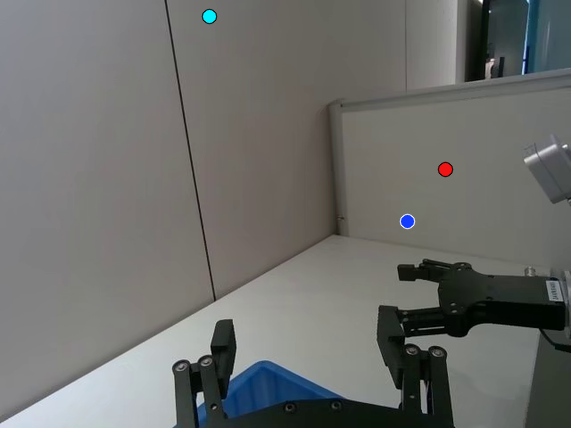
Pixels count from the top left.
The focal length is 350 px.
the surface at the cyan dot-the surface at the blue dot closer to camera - the surface at the cyan dot
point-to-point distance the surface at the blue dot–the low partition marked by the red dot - 14.6 cm
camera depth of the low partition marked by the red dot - 73.0 cm
